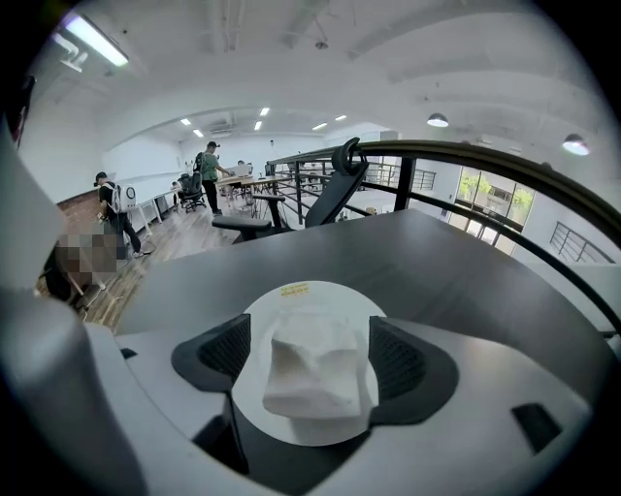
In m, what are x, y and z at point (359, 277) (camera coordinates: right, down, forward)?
(0.073, 0.043, 0.204)

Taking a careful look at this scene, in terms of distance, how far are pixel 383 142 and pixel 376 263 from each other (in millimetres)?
671

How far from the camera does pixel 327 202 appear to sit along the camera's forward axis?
0.735 meters

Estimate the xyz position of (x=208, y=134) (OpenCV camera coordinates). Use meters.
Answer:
(-4.756, -5.378, 5.029)

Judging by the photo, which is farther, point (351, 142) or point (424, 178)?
point (424, 178)

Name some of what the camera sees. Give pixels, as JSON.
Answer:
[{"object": "small white crumpled packet", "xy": [316, 372]}, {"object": "round white plate", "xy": [291, 295]}, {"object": "dark table", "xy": [455, 262]}]

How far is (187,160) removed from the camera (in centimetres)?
564.2

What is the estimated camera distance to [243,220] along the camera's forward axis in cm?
57.1

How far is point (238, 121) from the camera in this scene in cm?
481.8

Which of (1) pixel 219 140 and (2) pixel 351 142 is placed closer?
(2) pixel 351 142

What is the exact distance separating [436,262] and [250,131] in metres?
7.715

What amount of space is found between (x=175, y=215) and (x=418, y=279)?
18.553 feet

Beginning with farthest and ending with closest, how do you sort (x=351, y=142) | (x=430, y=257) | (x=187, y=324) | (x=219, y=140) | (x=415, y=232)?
(x=219, y=140) → (x=351, y=142) → (x=415, y=232) → (x=430, y=257) → (x=187, y=324)

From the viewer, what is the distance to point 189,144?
516.7cm

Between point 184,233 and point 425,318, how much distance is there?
11.333 ft

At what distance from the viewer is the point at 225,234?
7.364 ft

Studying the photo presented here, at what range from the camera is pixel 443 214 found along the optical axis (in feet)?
19.749

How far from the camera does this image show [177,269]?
0.724ft
